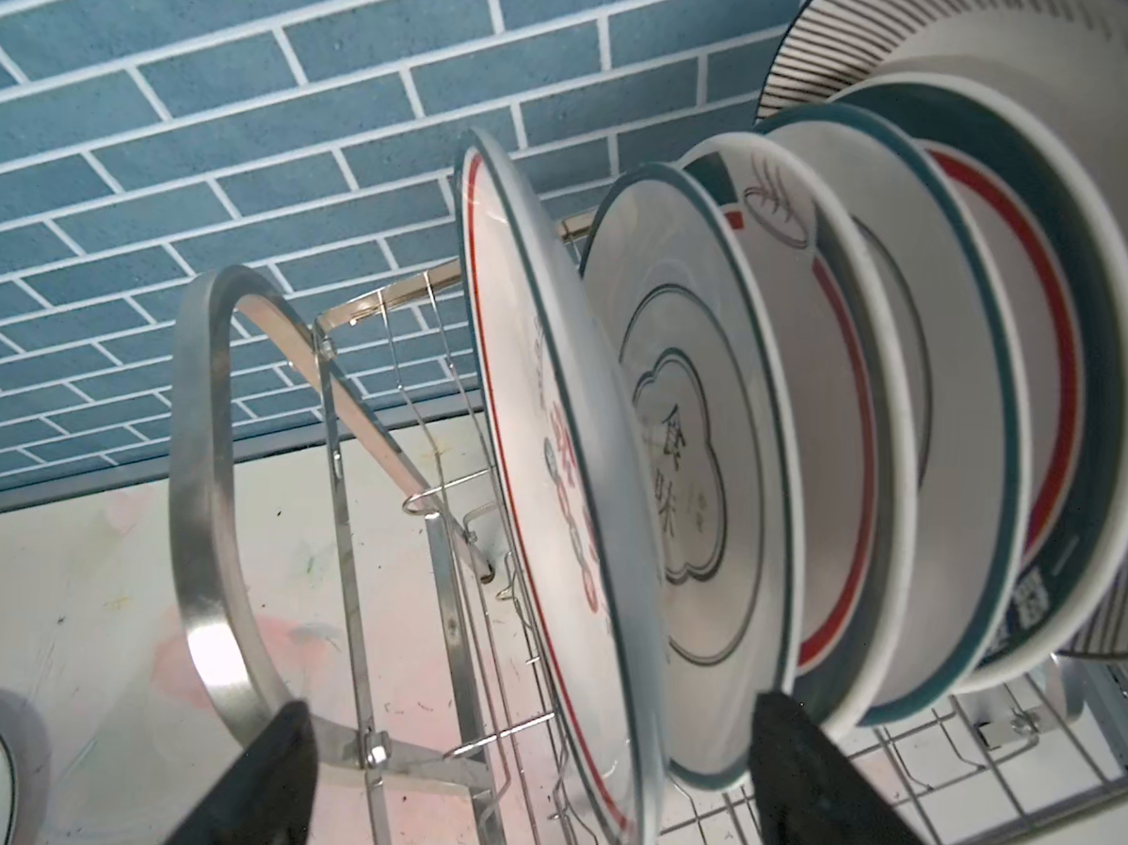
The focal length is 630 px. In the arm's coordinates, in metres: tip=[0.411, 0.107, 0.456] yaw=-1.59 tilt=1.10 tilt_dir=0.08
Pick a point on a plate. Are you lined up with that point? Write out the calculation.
Plate: at (945, 294)
Going straight down, the gripper lands at: (632, 828)
Offset right in the image ≈ 0.095 m
Offset up in the image ≈ 0.084 m
Image right, in the arm's axes = (cos(yaw), sin(yaw)) = (cos(-1.59), sin(-1.59)) = (-0.019, -1.000)
Image up, in the arm's axes = (-sin(yaw), cos(yaw)) = (1.000, -0.019)
Move = offset right × image right + offset up × image up = 0.095 × (-0.019, -1.000) + 0.084 × (1.000, -0.019) = (0.082, -0.097) m
New position = tip + move = (0.411, 0.107) + (0.082, -0.097) = (0.493, 0.010) m
Distance to move = √(0.082² + (-0.097)²) = 0.127 m
Lined up (within 0.02 m)? 0.127 ≥ 0.02, so no
